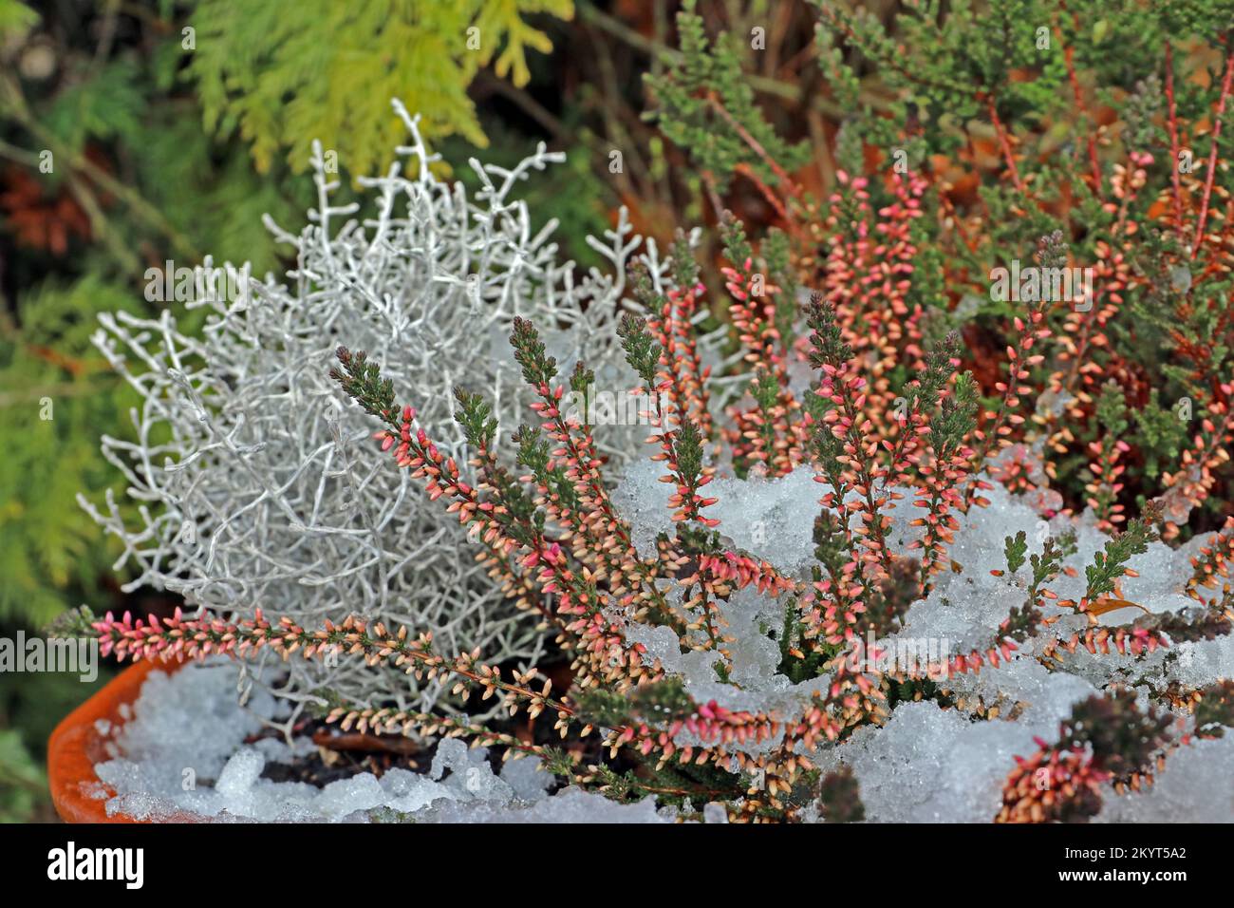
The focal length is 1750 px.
[INFO] measured distance the terracotta pot @ (89, 747) to the reddish stem @ (1172, 130): 14.5 in
[INFO] width of the reddish stem @ (1172, 130) in scene: 0.1 in
